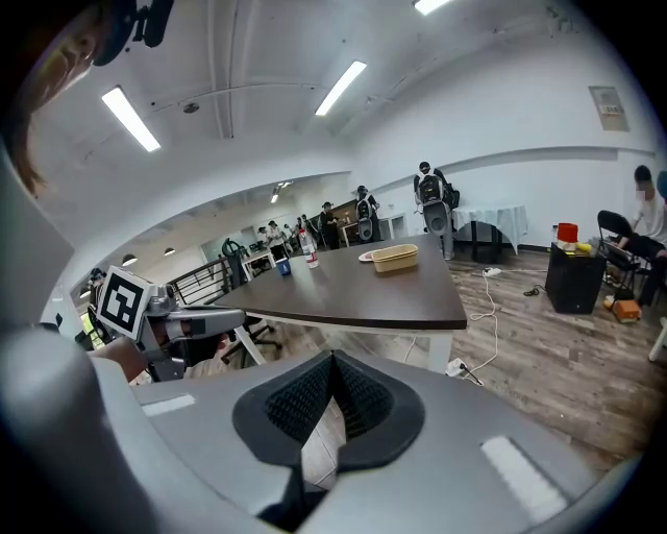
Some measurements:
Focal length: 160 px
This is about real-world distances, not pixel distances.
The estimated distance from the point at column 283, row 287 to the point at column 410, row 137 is 356.8 cm.
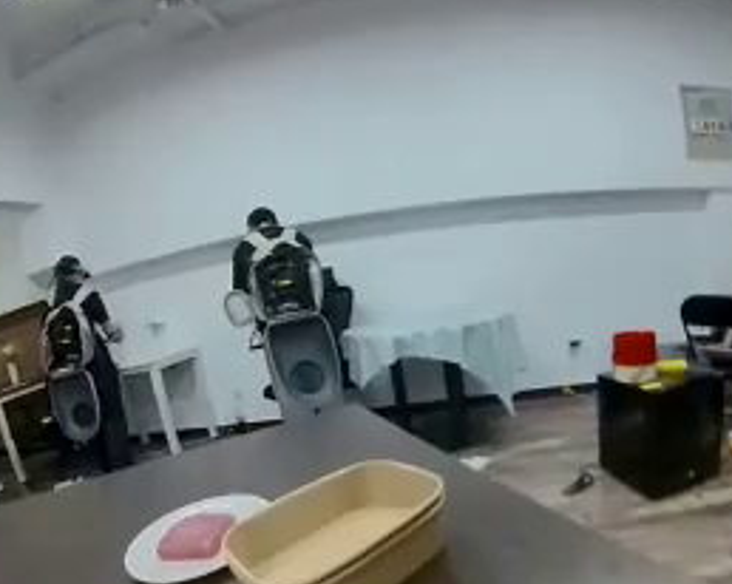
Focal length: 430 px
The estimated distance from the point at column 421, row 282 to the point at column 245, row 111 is 178.9 cm.
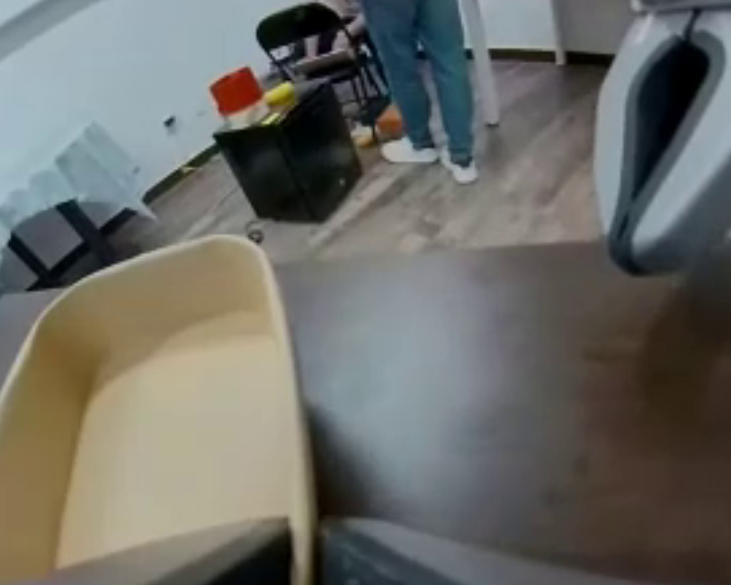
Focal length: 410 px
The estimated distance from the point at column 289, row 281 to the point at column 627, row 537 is 24.5 cm.
